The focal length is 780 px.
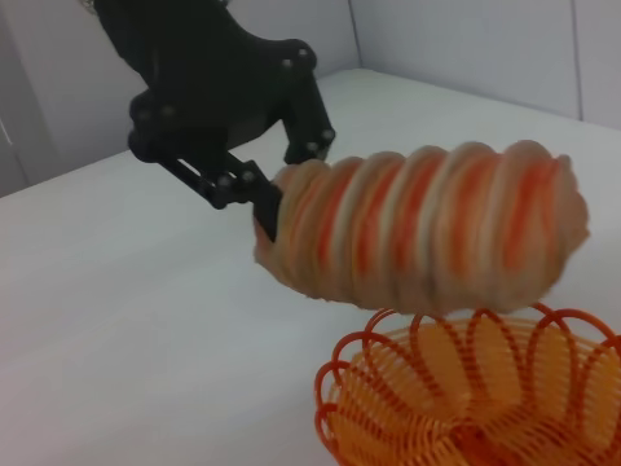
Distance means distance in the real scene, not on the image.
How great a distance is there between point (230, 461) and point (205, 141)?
0.536ft

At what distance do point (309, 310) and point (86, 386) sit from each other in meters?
0.15

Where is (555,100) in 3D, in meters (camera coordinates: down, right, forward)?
(-0.120, 0.222, 0.707)

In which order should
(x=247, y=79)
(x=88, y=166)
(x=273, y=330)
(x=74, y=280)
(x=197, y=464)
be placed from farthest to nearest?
1. (x=88, y=166)
2. (x=74, y=280)
3. (x=273, y=330)
4. (x=197, y=464)
5. (x=247, y=79)

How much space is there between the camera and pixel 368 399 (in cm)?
38.6

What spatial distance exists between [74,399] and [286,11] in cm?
63.4

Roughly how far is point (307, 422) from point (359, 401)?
0.135ft

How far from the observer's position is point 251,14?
0.96 metres

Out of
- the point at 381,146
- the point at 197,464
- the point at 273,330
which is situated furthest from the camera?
the point at 381,146

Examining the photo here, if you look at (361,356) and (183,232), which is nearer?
(361,356)

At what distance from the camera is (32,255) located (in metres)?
0.71

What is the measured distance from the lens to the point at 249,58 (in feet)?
1.16

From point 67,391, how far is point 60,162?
49.6 cm

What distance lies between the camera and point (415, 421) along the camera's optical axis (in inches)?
15.30

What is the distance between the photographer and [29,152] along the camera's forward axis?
97.1cm

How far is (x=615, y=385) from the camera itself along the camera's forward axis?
0.36 metres

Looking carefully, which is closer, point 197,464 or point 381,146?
point 197,464

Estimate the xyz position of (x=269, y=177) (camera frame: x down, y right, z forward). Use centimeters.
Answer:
(-5.3, -3.9, 74.5)

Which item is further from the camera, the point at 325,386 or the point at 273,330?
the point at 273,330

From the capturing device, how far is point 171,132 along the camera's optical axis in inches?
13.41

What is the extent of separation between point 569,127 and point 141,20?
0.45m

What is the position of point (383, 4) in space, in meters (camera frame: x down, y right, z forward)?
(-0.270, 0.086, 0.919)

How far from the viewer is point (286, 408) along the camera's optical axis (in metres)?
0.43
